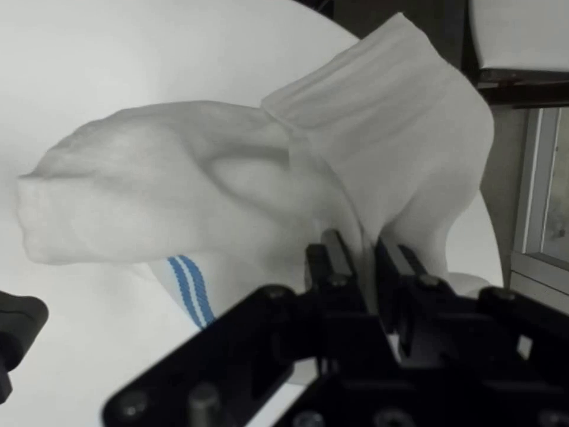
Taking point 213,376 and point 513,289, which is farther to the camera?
point 513,289

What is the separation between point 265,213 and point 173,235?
39 mm

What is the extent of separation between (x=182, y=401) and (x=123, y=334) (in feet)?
1.350

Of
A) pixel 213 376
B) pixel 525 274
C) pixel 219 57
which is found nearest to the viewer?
pixel 213 376

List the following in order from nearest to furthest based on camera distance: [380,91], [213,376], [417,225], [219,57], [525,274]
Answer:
[213,376] < [417,225] < [380,91] < [219,57] < [525,274]

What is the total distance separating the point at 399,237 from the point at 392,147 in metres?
0.037

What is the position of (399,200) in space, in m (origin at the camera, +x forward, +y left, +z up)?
(0.165, -0.043, 0.005)

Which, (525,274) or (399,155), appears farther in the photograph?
(525,274)

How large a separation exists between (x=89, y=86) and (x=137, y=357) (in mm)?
283

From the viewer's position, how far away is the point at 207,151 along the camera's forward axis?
7.57 inches

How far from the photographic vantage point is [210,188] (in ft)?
0.589

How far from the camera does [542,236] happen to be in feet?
4.636

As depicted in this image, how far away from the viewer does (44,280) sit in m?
0.435

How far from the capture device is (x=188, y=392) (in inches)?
3.40

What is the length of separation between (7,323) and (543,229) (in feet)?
5.038

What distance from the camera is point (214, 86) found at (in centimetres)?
43.8

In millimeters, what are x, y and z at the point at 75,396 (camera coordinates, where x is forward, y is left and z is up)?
(458, 222, -195)

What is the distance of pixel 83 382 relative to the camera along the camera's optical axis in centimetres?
45.9

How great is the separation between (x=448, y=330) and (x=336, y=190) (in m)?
0.077

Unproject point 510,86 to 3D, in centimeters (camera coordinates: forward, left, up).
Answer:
(86.5, -44.3, 25.0)

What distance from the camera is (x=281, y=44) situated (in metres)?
0.446

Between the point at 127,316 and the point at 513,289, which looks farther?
the point at 513,289

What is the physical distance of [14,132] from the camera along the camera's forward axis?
0.410 meters
